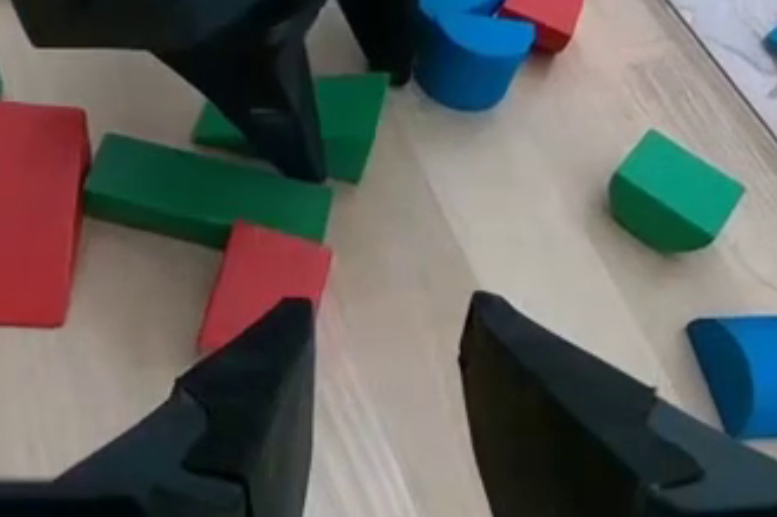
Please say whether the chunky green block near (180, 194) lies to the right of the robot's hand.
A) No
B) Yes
A

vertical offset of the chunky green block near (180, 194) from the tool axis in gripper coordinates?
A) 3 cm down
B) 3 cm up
A

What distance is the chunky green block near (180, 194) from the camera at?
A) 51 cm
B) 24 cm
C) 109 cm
B

